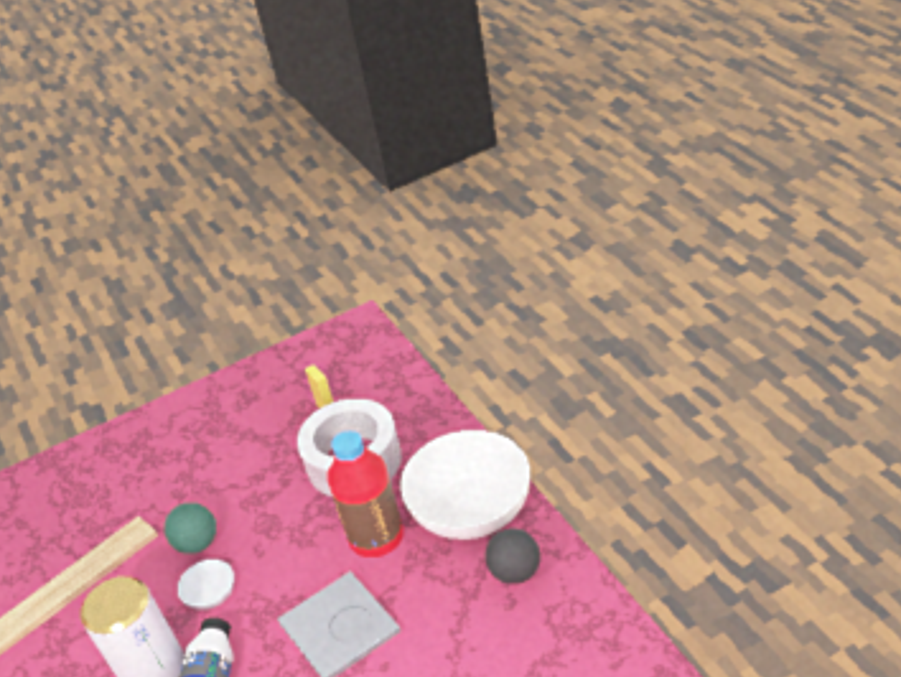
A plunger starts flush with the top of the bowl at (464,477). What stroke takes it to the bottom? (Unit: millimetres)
Approx. 48 mm
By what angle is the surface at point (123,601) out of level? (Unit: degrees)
Approx. 1°
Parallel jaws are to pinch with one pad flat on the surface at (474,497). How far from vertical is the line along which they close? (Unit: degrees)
Approx. 0°
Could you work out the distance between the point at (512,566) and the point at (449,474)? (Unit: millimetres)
Approx. 180 mm
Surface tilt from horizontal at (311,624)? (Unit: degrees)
Approx. 0°
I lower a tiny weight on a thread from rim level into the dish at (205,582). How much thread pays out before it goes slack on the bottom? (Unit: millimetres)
Approx. 10 mm
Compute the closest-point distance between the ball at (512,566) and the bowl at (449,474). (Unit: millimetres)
Approx. 10 mm
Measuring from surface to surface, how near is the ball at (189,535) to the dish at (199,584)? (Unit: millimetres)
Approx. 14 mm
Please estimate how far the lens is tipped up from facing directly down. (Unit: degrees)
Approx. 50°
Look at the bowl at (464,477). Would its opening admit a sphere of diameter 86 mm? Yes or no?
Yes
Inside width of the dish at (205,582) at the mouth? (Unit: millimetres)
Approx. 58 mm
